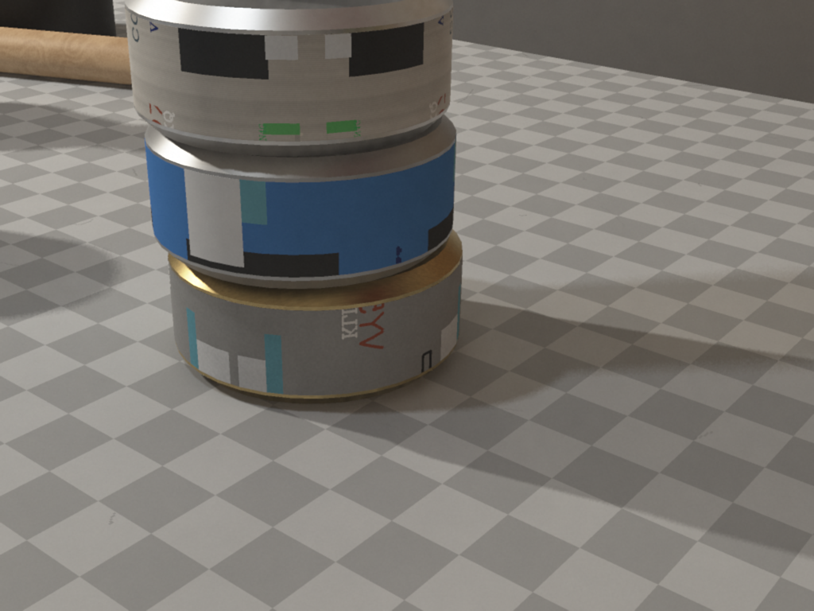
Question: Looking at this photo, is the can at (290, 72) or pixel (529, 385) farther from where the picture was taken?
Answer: Pixel (529, 385)

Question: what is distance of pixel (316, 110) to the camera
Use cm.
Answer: 25.6 cm

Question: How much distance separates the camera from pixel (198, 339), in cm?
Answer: 29.6 cm

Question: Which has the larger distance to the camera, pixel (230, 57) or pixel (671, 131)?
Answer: Pixel (671, 131)

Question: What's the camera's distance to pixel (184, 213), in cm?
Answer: 27.6 cm

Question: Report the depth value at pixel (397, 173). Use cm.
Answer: 27.1 cm

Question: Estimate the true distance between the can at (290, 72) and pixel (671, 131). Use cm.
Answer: 32.8 cm

